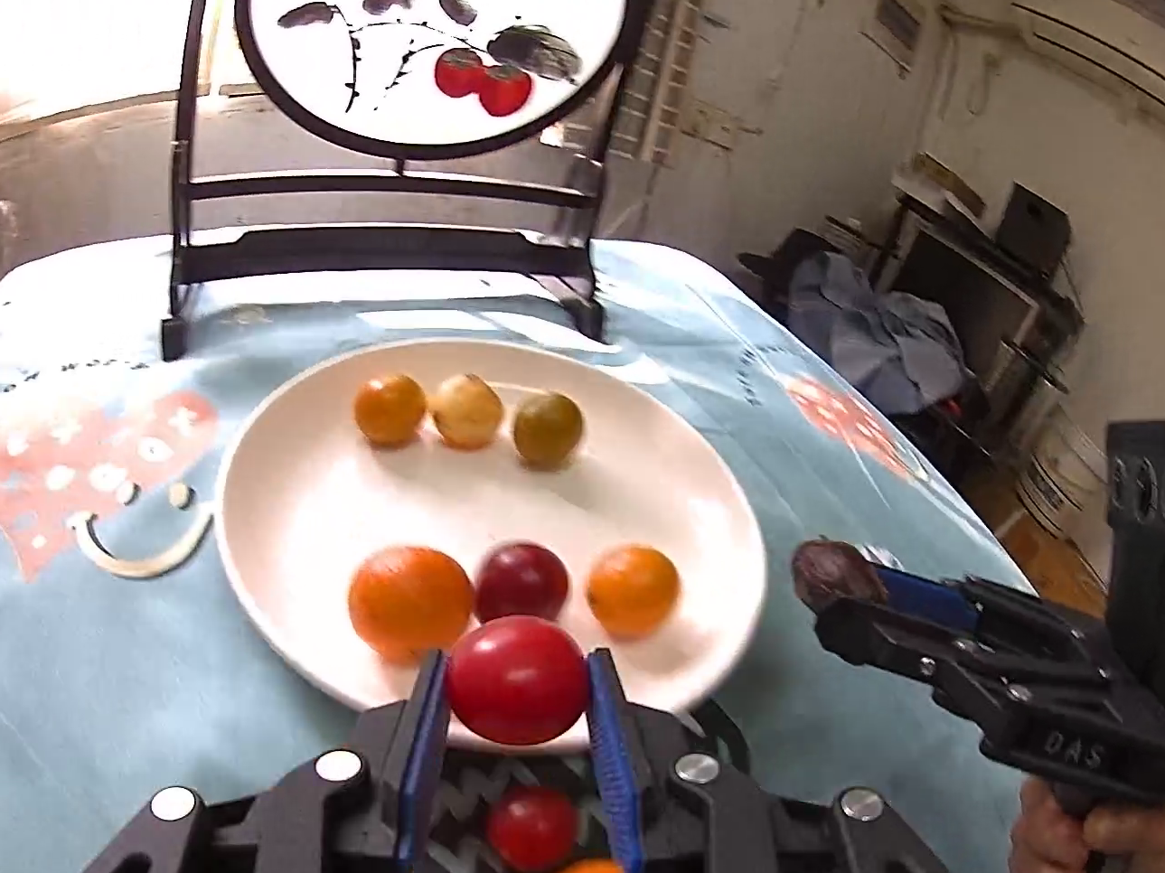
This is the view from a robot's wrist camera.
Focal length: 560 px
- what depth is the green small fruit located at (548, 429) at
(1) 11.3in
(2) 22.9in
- 1
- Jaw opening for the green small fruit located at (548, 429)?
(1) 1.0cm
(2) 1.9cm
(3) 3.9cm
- 3
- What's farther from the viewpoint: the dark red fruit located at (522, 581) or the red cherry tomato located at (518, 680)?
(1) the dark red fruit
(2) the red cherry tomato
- 1
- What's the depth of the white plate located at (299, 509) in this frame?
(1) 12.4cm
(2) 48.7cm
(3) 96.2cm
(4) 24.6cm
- 4
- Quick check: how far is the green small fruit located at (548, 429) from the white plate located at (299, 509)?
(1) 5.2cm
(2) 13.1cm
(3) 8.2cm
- 2
